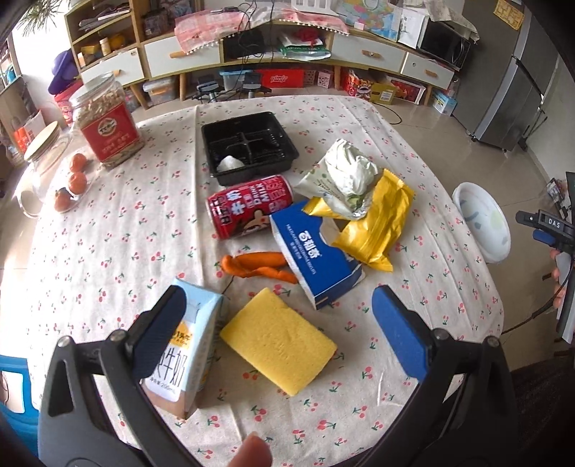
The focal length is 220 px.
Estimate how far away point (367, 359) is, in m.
0.179
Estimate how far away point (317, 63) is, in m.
0.996
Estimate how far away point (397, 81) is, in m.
1.046
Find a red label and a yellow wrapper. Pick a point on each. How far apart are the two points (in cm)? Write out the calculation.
Red label: pixel (240, 209), depth ~ 20.8 cm
Yellow wrapper: pixel (366, 239), depth ~ 22.3 cm
Difference in the image plane ~ 13.3 cm
Depth difference = 22.3 - 20.8 = 1.5 cm
Straight-line distance = sqrt(difference in the image plane**2 + depth difference**2) = sqrt(13.3**2 + 1.5**2) = 13.4 cm
